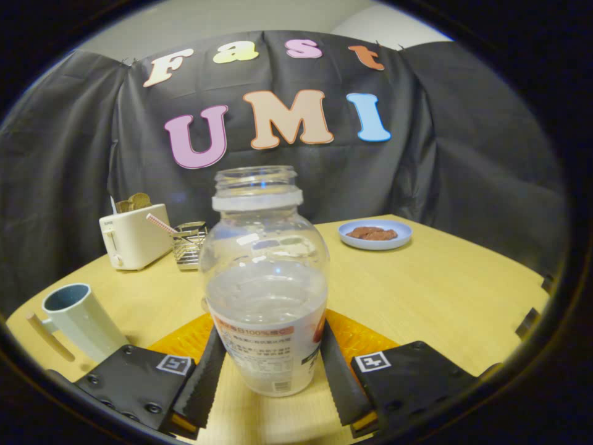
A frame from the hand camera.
the point at (344, 165) z distance from camera (mm)	766
the point at (315, 84) depth (mm)	692
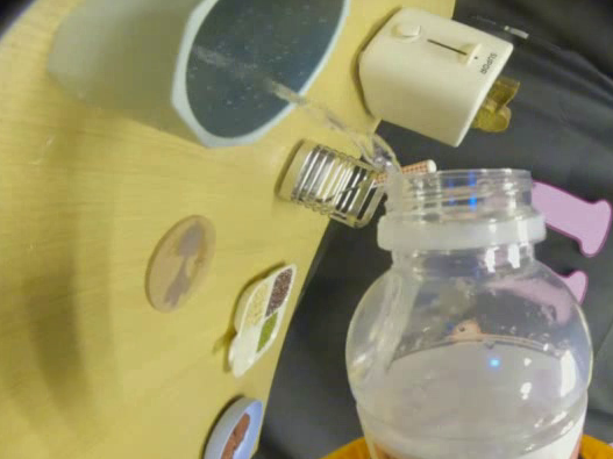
the point at (576, 265) z distance from camera (mm)	680
the point at (306, 266) depth (mm)	623
